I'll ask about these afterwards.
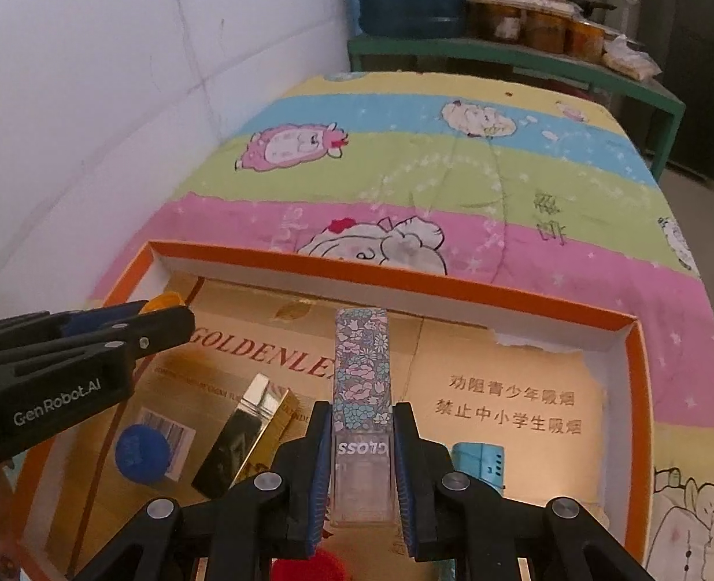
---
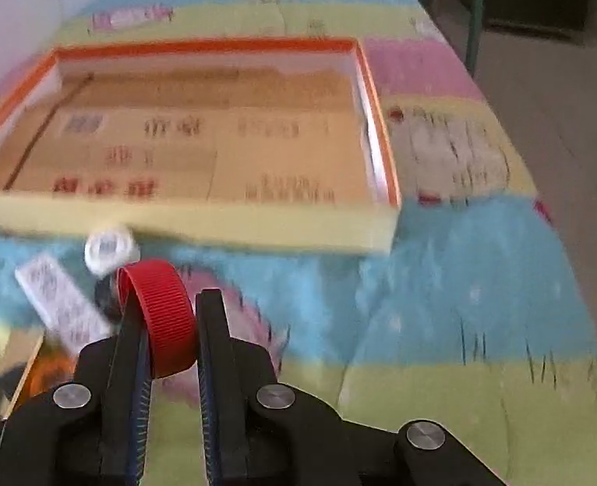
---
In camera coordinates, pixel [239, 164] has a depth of 12.7 inches.
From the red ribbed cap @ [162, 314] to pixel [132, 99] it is 13.2 inches.
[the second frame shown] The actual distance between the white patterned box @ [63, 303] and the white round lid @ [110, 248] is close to 1.6 inches.
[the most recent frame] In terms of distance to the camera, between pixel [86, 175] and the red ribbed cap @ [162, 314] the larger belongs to pixel [86, 175].
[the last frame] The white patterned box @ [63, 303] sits 8.9 inches from the camera.
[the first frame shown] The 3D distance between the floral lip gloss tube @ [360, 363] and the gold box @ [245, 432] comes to 2.4 inches.
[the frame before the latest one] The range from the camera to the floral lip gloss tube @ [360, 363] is 4.8 inches.
